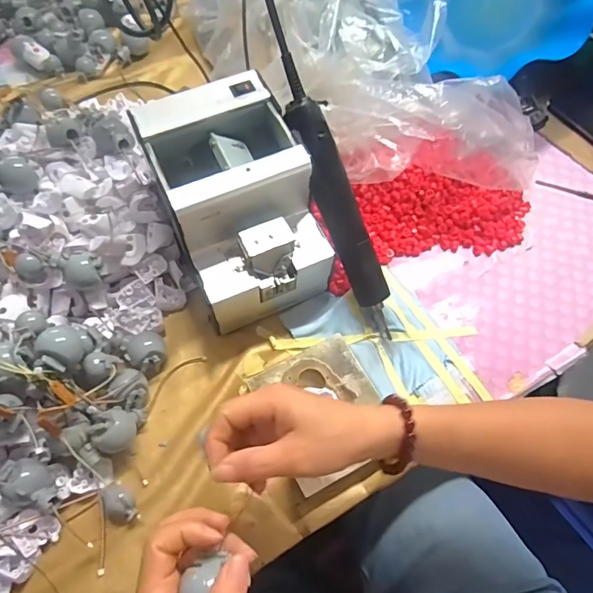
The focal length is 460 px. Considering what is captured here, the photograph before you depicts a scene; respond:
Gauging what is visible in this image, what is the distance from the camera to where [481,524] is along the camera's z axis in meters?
0.479

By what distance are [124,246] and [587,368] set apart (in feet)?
2.395

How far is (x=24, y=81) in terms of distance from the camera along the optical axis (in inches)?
26.05

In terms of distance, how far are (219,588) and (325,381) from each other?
8.46 inches

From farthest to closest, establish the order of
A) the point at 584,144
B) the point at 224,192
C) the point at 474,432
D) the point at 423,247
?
1. the point at 584,144
2. the point at 423,247
3. the point at 224,192
4. the point at 474,432

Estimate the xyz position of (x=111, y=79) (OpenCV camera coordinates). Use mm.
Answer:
(-262, -306, 658)

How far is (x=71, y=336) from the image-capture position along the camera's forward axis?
0.385m

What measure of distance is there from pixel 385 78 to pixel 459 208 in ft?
0.535

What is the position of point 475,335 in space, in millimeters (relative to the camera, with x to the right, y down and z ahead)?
(186, 41, 489)

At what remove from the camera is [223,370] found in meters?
0.457

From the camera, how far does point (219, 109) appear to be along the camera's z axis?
16.87 inches

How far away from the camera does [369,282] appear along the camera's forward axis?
1.502 feet

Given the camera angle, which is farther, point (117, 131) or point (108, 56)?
point (108, 56)

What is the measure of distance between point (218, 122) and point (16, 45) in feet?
1.404

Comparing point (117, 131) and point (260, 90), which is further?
point (117, 131)

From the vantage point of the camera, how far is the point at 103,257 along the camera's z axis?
453 mm

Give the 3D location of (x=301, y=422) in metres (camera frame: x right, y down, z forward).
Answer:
(0.003, 0.080, 0.290)

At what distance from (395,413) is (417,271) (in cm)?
25.0

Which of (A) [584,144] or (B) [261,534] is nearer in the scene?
(B) [261,534]

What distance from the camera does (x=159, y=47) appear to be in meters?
0.689

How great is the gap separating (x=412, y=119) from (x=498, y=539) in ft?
1.449

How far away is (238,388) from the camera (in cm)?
44.9

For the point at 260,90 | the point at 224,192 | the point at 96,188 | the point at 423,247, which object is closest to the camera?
the point at 224,192
